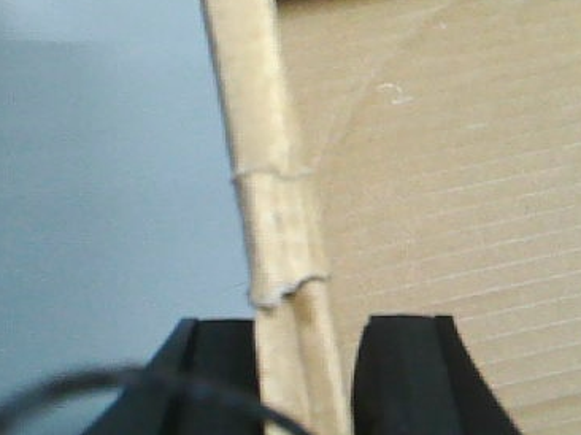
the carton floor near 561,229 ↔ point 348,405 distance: 221 mm
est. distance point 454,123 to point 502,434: 239 mm
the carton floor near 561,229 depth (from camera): 297 mm
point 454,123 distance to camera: 314 mm
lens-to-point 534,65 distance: 326 mm
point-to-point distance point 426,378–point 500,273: 213 mm
